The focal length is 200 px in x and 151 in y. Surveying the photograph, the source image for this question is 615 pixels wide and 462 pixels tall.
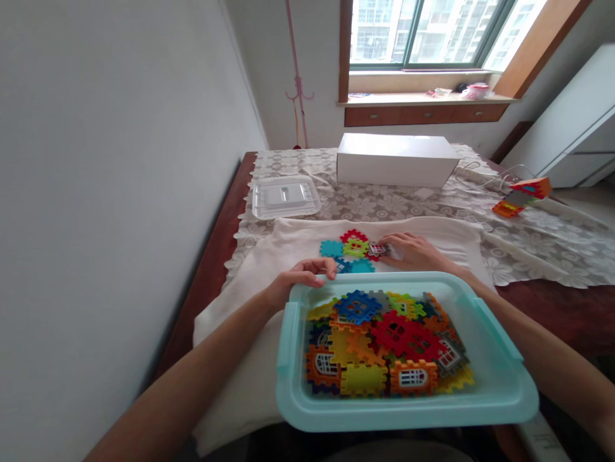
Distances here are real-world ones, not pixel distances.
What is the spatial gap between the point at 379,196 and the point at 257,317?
50.4 cm

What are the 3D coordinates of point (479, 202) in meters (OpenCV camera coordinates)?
(0.516, -0.115, 0.542)

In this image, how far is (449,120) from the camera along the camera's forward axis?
1.72 metres

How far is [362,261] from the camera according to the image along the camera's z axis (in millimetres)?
425

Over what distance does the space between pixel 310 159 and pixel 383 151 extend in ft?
1.10

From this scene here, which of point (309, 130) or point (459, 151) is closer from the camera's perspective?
point (459, 151)

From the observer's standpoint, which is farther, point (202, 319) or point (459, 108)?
point (459, 108)

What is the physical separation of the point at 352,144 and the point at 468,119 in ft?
6.76

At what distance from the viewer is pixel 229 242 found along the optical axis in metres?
0.51

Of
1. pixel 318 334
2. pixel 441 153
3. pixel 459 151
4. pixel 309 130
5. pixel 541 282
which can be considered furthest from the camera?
pixel 309 130

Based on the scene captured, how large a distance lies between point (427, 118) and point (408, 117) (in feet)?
0.64

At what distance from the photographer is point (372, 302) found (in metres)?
0.28

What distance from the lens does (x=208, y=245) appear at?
0.51m

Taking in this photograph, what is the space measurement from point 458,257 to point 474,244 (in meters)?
0.07

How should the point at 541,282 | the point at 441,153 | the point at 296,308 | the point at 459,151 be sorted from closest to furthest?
the point at 296,308 < the point at 541,282 < the point at 441,153 < the point at 459,151

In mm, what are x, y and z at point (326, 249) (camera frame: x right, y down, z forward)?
(45, 53, 452)

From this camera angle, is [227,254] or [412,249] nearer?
[412,249]

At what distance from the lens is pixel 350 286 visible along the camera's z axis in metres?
0.30

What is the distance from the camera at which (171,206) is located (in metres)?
0.48

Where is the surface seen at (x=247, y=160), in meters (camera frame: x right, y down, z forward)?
(-0.232, -0.371, 0.837)

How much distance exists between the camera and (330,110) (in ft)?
4.90

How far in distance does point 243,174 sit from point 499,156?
294.2cm

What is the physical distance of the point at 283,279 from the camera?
0.936 ft
